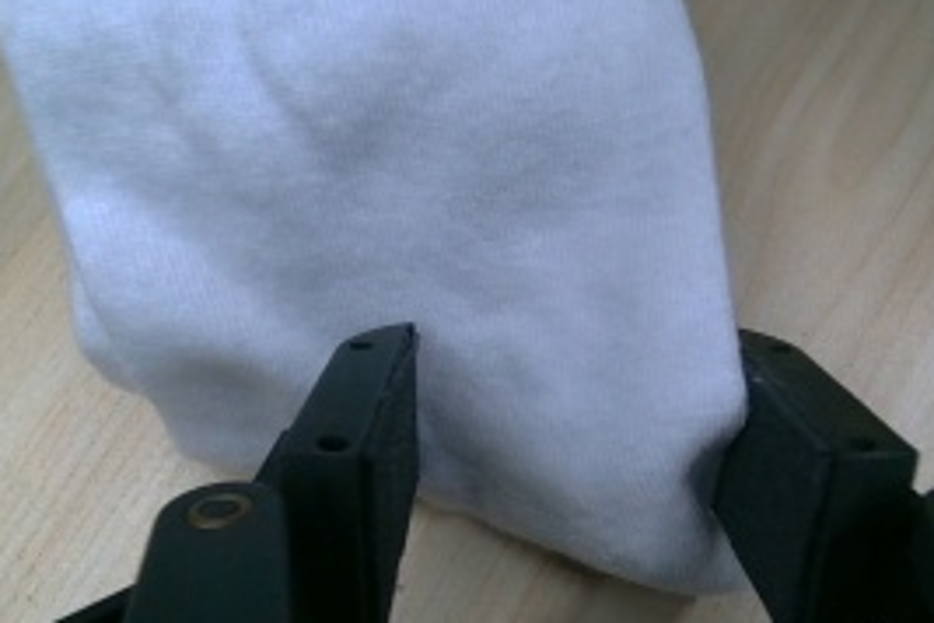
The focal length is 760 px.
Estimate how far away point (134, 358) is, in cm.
9.5
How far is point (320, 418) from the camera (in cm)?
7.6
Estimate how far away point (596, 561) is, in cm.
10.4
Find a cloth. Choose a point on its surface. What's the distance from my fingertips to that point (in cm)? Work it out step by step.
Where the fingertips would meet: at (578, 402), depth: about 11.2 cm
Cloth: at (358, 148), depth: about 8.6 cm
Ahead = object depth - fingertip depth = 8.6 - 11.2 = -2.6 cm
Right of the fingertips: about -2.7 cm
Down from the fingertips: about -2.9 cm
Straight-line distance = sqrt(ahead^2 + right^2 + down^2) = sqrt((-2.6)^2 + (-2.7)^2 + (-2.9)^2) = 4.7 cm
